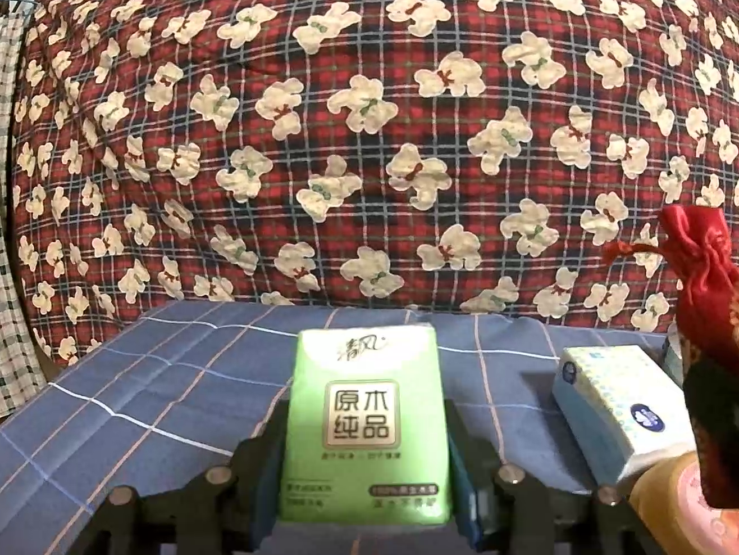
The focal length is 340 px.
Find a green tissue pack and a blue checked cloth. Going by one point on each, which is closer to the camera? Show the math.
Green tissue pack: at (366, 456), depth ≈ 9.1 cm
Blue checked cloth: at (154, 408), depth ≈ 25.5 cm
Compare the depths: 9.1 < 25.5
Answer: green tissue pack
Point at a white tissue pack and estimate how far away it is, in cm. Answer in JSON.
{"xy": [622, 408], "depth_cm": 17.5}
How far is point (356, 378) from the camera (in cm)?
10.6
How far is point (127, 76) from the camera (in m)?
0.32
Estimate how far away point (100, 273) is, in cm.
50.1
